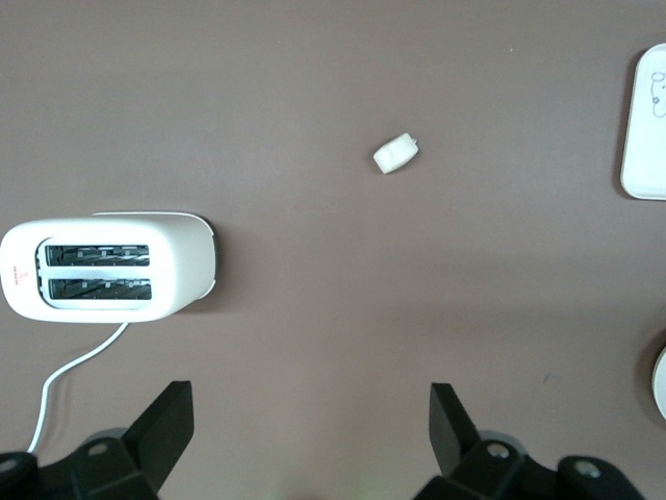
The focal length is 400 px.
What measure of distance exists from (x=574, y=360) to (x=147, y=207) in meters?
0.729

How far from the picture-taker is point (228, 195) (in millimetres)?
628

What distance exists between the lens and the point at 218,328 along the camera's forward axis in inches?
25.81

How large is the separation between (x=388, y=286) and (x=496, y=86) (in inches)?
13.50

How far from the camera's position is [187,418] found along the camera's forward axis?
14.9 cm

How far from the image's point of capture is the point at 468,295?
0.639m

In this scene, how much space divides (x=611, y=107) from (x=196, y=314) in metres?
0.715

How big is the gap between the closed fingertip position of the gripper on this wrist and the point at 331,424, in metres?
0.554

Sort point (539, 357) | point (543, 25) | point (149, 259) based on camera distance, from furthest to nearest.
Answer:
1. point (539, 357)
2. point (543, 25)
3. point (149, 259)

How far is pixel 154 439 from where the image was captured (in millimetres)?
119

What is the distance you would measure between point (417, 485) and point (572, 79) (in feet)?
2.276

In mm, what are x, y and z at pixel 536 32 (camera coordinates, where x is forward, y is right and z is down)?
(588, 295, -326)

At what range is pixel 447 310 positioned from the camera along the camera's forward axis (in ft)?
2.110

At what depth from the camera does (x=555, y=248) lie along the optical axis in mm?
627

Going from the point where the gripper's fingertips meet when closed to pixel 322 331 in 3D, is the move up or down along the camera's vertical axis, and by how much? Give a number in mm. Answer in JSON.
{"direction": "down", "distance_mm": 62}

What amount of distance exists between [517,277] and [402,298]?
185mm

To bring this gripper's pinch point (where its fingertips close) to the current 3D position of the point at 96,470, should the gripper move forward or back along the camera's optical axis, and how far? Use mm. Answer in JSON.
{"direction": "back", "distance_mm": 68}

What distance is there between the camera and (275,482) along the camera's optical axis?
2.255 ft

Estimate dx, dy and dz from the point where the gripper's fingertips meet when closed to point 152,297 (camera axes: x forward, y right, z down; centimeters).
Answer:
(32.6, -21.4, -1.0)

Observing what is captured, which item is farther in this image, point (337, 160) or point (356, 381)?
point (356, 381)

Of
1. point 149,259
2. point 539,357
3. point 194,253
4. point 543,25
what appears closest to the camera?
point 149,259

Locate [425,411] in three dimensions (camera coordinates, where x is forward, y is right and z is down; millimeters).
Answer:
(665, 147, 260)

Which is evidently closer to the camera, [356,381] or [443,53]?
[443,53]

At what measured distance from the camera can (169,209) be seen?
63.4 centimetres

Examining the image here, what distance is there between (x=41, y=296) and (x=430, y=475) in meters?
0.643

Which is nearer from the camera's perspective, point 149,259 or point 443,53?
point 149,259

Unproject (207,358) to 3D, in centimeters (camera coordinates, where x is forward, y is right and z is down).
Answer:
(66.2, -21.2, 17.2)
